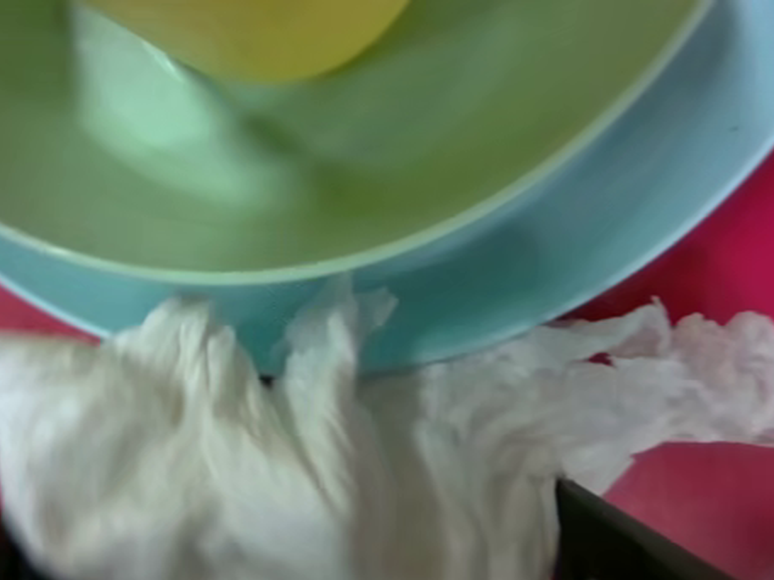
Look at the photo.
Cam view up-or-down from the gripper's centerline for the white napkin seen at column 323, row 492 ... up
